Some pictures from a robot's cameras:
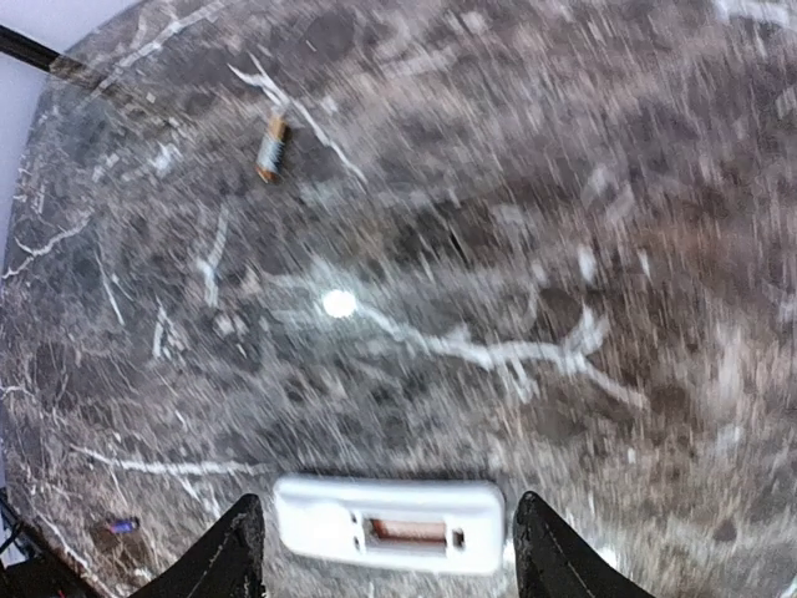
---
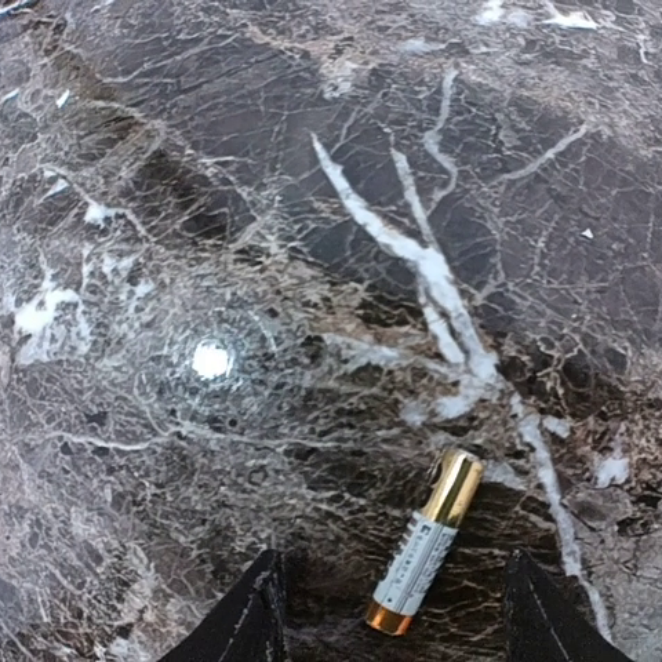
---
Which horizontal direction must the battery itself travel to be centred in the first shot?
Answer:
right
